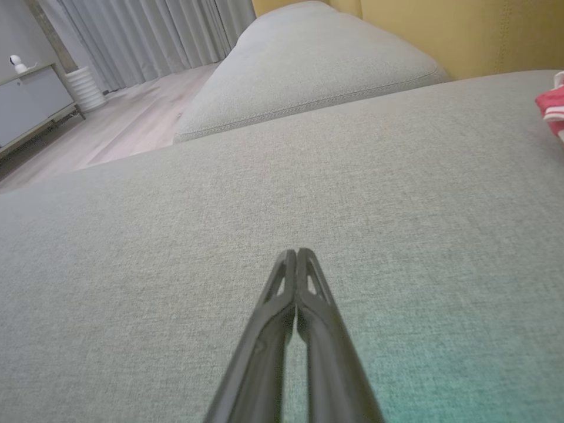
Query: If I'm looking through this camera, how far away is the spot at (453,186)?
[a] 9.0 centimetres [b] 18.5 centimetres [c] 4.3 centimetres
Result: b
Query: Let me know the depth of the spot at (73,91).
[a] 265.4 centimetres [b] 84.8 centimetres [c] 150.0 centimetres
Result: a
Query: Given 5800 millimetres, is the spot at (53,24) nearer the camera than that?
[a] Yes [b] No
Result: a
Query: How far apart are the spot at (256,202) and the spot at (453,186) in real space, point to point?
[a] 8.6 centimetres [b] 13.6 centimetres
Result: b
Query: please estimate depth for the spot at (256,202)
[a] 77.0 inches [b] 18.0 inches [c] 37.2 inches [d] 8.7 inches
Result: d
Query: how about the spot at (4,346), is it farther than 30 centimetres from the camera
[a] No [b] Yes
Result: a
